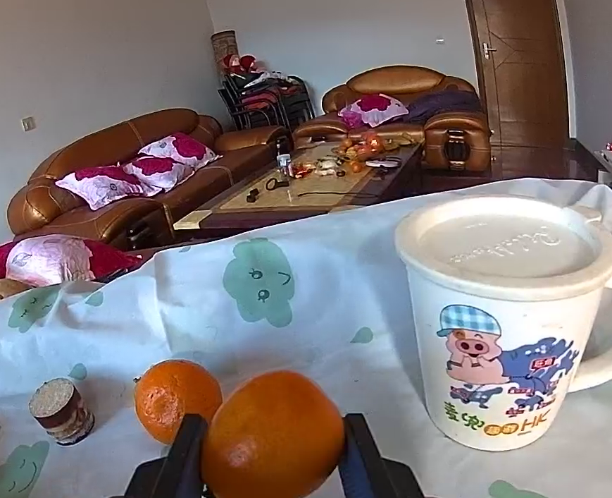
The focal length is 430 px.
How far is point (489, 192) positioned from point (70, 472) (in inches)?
13.94

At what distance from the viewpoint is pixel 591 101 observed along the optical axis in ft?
9.661

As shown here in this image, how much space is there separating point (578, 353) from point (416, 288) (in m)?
0.077

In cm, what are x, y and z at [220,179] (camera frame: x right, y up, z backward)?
(-54.2, 45.3, -272.7)

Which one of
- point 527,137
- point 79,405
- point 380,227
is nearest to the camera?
point 79,405

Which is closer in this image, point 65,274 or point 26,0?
point 65,274

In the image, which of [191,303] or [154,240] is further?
[154,240]

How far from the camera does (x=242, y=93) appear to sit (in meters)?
3.964

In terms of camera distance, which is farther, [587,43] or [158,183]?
[587,43]

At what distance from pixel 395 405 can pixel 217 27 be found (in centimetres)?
484.0

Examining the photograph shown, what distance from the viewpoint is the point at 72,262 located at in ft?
4.122

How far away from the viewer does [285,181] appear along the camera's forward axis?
6.356 ft

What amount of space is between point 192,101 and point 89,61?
1218 millimetres

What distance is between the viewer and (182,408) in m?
0.200

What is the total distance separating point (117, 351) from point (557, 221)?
0.872 ft

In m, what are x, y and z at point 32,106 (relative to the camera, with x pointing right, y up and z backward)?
(-1.805, 1.048, -2.412)

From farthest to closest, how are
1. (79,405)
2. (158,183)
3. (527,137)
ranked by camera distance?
(527,137)
(158,183)
(79,405)

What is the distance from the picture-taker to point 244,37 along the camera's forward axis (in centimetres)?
420.9

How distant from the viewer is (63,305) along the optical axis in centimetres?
27.2

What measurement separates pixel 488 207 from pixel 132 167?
8.687 ft

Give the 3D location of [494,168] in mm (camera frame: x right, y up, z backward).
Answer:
(1574, 708, -3366)

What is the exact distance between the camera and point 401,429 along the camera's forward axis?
20.2cm

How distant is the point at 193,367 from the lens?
0.217 m
